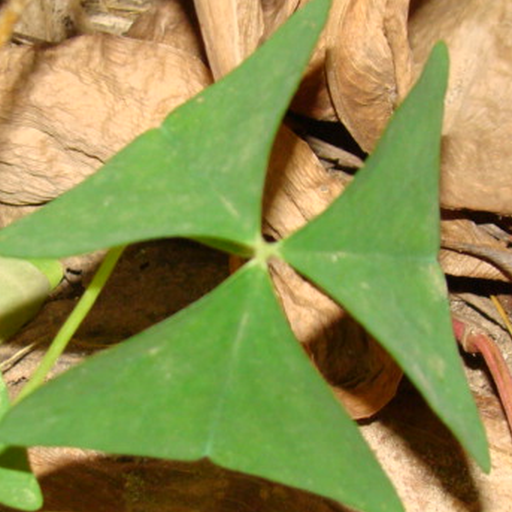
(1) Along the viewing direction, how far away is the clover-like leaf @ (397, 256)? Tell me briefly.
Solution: Looks like 13.3 centimeters.
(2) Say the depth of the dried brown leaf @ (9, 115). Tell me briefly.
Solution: Depth: 16.4 centimeters.
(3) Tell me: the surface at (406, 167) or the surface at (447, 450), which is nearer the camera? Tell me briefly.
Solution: The surface at (406, 167) is closer.
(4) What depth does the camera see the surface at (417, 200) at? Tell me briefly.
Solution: 13.1 centimeters from the camera.
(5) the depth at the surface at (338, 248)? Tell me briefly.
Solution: 13.1 centimeters from the camera.
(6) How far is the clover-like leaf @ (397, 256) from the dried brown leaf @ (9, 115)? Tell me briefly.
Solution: Close to 5.6 centimeters.
